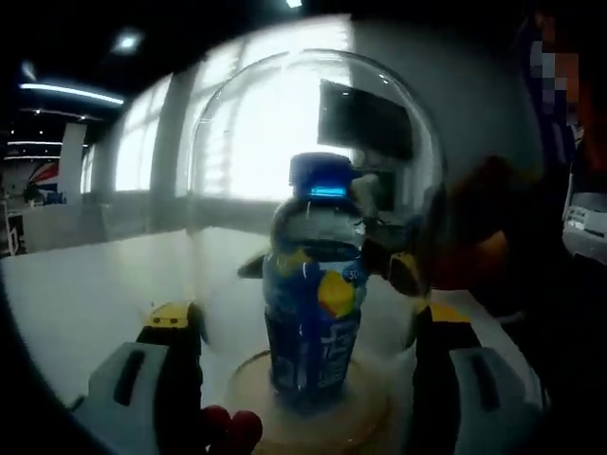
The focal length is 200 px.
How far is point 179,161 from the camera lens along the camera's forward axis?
1.682m

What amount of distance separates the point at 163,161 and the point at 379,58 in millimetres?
2368

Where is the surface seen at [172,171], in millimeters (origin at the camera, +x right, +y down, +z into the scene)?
(-1445, -535, 1729)

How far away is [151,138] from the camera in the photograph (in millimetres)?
1908

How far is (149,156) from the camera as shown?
192.1 cm

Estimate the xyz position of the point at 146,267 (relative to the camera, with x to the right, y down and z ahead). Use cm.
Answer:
(-46.0, 13.2, 42.2)

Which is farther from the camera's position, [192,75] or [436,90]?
[192,75]

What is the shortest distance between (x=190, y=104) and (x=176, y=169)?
2.396 feet

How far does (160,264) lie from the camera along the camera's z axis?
18.50 inches

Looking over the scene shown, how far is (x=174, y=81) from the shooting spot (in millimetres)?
1739

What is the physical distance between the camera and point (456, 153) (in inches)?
36.76

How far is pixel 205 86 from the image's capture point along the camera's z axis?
154.5 cm

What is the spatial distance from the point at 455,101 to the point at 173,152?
2.590 metres

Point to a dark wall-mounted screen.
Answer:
[365,121]

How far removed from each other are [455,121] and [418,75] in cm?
42.6

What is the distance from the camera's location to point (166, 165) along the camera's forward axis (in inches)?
69.53
